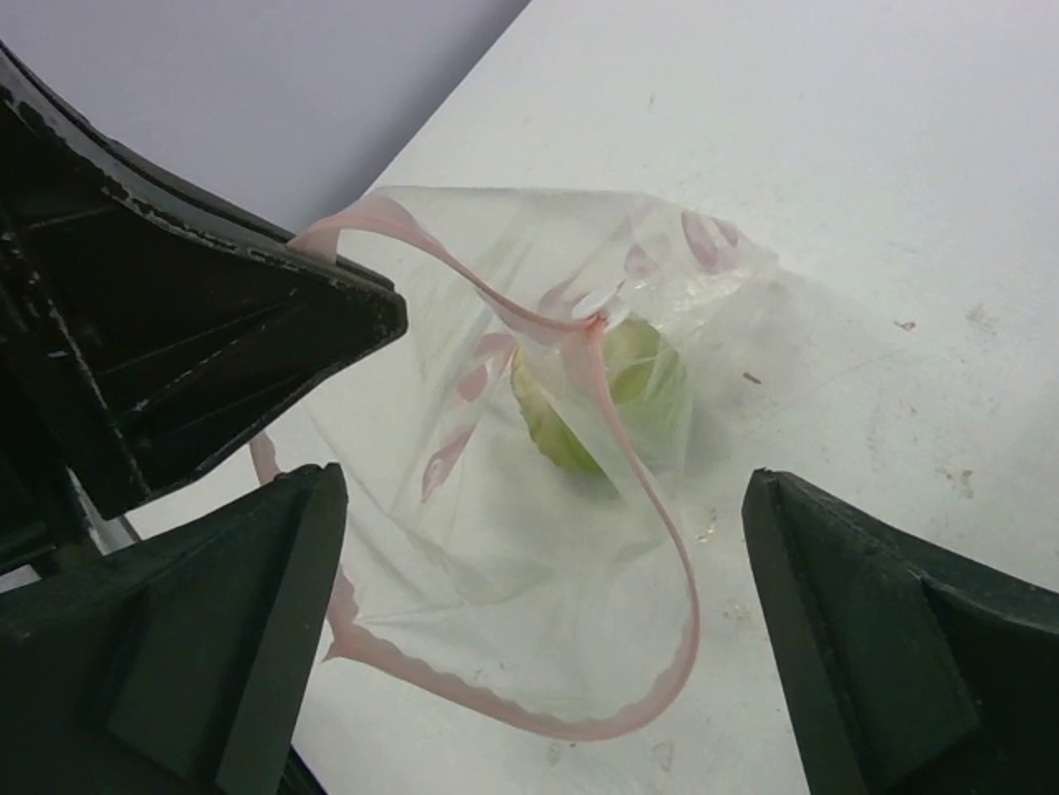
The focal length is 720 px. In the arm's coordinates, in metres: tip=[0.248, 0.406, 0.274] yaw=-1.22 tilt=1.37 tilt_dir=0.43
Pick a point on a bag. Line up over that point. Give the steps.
Bag: pixel (507, 426)
Where the gripper would land: (733, 657)
Offset right in the picture: about -0.131 m
Offset up in the picture: about 0.152 m
Picture right, in the arm's axes = (cos(yaw), sin(yaw)) = (cos(-1.22), sin(-1.22)) = (0.344, -0.939)
Picture up, in the arm's axes = (-sin(yaw), cos(yaw)) = (0.939, 0.344)
Move = offset right * picture right + offset up * picture up = -0.131 * (0.344, -0.939) + 0.152 * (0.939, 0.344) = (0.098, 0.175) m
Goal = tip + move = (0.248, 0.406) + (0.098, 0.175) = (0.346, 0.581) m
Distance to move = sqrt(0.098^2 + 0.175^2) = 0.201 m
Lined up before the move (within 0.02 m)? 0.201 >= 0.02, so no
